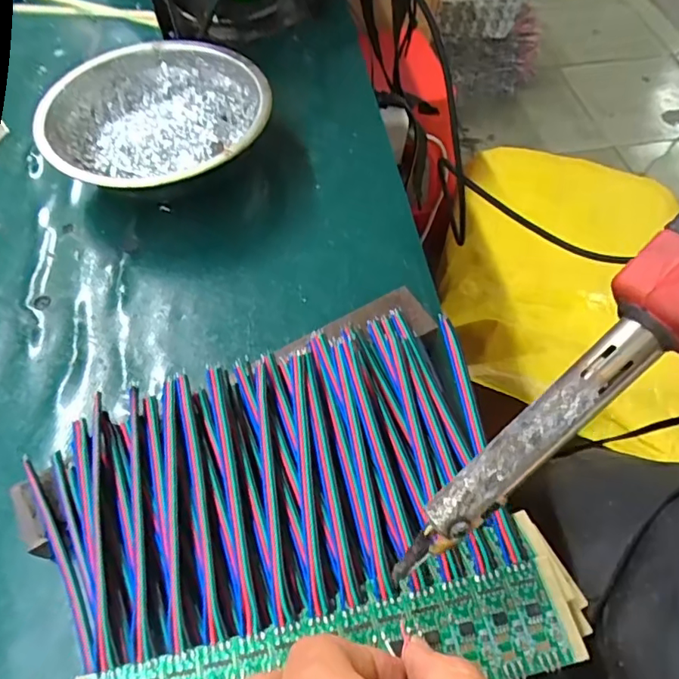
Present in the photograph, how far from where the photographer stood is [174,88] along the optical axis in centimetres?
34.7

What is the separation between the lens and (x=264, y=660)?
6.97 inches

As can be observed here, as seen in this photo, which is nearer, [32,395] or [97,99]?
[32,395]

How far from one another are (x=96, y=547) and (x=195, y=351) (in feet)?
0.323

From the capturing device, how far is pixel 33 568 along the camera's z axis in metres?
0.208

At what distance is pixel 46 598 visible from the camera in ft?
0.660

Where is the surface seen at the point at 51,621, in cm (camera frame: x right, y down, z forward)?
(-10.8, 10.6, 19.7)

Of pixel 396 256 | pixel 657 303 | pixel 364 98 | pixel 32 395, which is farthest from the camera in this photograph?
pixel 364 98

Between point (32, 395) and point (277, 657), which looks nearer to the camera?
point (277, 657)

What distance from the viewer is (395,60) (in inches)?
19.51

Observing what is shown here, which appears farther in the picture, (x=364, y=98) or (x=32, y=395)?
(x=364, y=98)

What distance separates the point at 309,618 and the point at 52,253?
0.237 metres

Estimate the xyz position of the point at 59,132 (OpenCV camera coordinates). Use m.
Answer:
(-0.163, -0.120, 0.305)

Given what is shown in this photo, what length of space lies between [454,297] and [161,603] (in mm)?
843

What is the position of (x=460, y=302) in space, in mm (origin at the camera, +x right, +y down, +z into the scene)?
(219, -68, 955)

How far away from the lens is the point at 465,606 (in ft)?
0.600

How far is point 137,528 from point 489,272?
2.903ft

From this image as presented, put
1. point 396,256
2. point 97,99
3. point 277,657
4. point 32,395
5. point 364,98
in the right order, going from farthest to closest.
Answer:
1. point 364,98
2. point 97,99
3. point 396,256
4. point 32,395
5. point 277,657

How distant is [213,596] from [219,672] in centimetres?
2.4

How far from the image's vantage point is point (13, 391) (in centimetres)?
24.9

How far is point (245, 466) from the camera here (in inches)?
8.14

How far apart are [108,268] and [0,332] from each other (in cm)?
6.1

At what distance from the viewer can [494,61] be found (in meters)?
1.560
